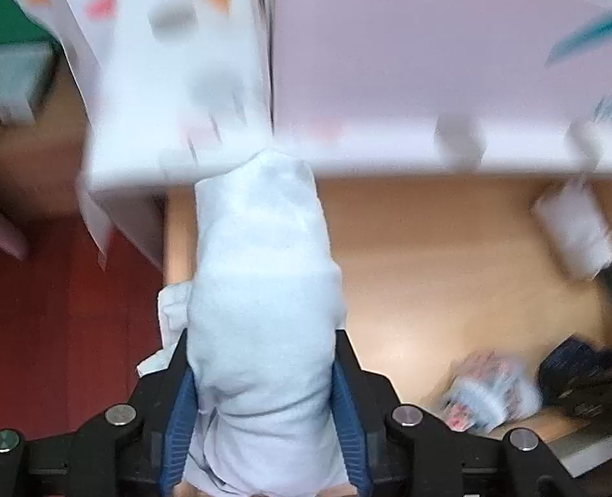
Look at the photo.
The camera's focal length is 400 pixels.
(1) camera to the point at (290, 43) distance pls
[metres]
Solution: 0.144 m.
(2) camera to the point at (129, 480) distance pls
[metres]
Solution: 0.059 m.
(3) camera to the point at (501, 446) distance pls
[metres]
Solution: 0.071 m.
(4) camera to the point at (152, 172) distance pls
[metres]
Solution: 0.188 m.
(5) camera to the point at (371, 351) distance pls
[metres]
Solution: 0.311 m.
